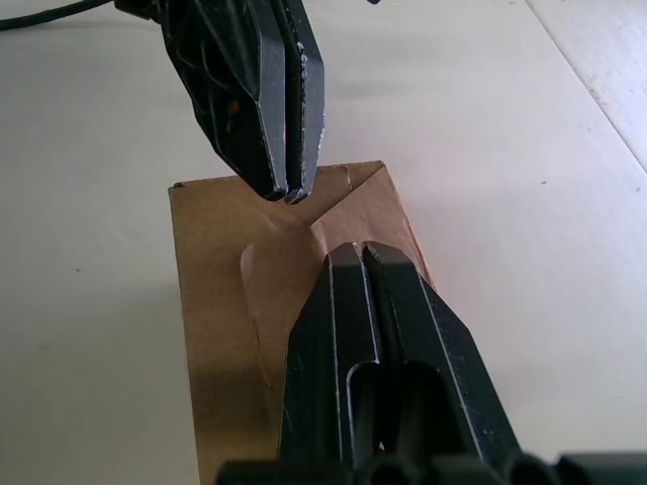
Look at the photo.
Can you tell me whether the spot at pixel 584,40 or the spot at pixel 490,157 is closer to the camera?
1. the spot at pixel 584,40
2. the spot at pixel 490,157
2
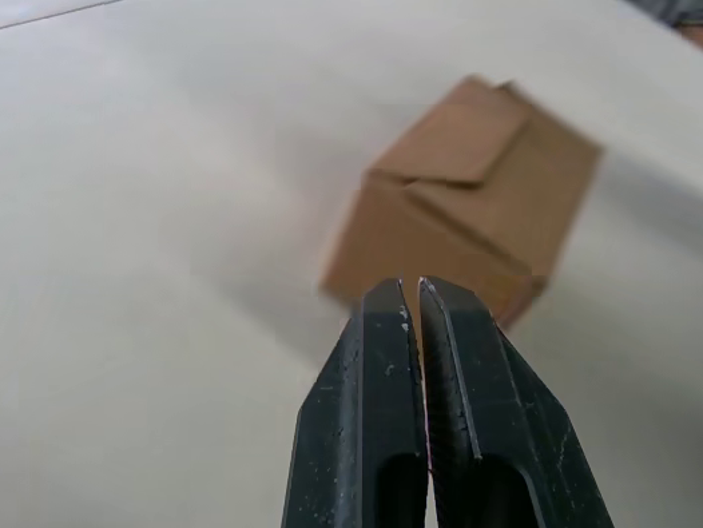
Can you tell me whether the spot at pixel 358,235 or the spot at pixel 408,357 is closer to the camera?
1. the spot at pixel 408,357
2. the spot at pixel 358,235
1
